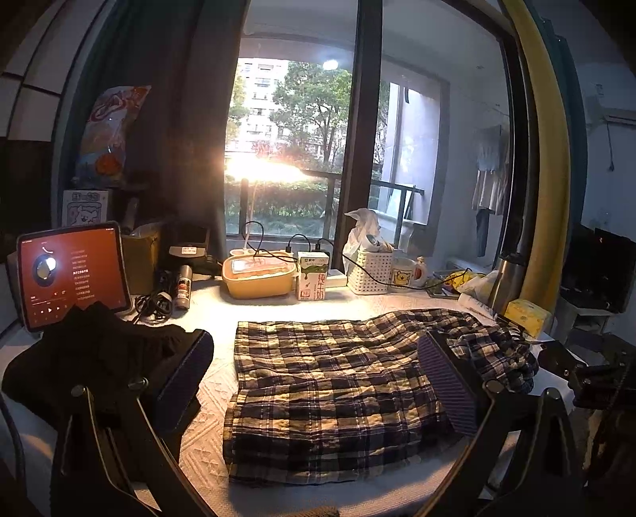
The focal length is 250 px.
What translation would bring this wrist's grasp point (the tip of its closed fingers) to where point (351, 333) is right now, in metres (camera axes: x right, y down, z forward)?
(0.068, 0.094, 0.297)

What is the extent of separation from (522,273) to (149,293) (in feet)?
2.98

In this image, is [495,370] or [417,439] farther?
[495,370]

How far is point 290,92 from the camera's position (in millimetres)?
622

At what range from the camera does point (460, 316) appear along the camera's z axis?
468 millimetres

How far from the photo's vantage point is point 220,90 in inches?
16.40

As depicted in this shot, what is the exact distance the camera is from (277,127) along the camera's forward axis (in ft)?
2.14

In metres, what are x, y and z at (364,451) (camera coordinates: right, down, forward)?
(0.049, 0.182, 0.179)

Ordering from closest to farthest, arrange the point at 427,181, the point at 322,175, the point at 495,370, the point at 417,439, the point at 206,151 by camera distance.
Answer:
the point at 417,439 < the point at 495,370 < the point at 206,151 < the point at 322,175 < the point at 427,181

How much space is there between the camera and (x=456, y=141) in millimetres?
1842

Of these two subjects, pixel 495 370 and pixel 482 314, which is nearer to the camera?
pixel 495 370

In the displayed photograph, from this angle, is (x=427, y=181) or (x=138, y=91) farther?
(x=427, y=181)

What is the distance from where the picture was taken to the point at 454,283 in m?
0.61

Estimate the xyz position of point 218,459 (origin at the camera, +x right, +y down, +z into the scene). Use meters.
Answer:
(-0.095, 0.195, 0.168)

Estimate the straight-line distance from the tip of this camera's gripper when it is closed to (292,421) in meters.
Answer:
0.14

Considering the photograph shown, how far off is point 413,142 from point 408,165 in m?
0.29

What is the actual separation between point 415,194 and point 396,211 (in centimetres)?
32.5

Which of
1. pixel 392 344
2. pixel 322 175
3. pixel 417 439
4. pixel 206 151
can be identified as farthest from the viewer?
pixel 322 175

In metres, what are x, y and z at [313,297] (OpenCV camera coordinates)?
(-0.001, 0.080, 0.567)

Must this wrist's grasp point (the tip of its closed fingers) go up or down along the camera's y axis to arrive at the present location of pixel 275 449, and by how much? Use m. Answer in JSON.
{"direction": "down", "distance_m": 0.131}

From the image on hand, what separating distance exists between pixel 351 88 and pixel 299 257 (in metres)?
0.57

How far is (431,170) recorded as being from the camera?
2.14m

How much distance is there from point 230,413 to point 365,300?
17.66 inches

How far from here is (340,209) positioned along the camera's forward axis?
0.72 meters

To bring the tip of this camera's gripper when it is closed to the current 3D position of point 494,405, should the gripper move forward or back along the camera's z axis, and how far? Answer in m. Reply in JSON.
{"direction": "back", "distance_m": 0.079}

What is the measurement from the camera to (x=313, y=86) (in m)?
0.63

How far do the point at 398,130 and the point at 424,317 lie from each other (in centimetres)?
285.8
